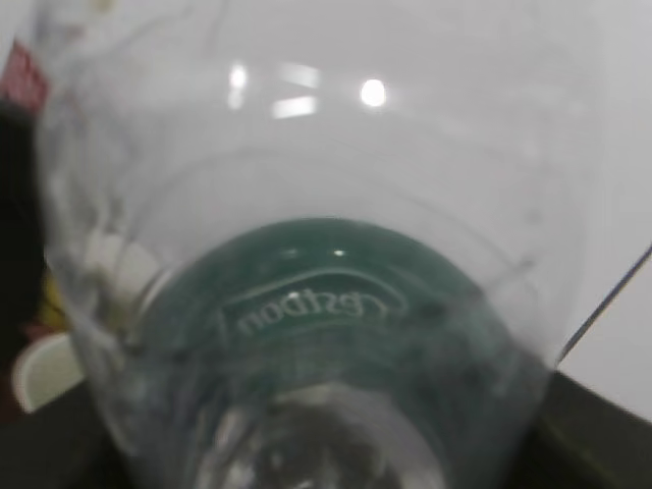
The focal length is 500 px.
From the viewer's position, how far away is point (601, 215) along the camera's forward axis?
379mm
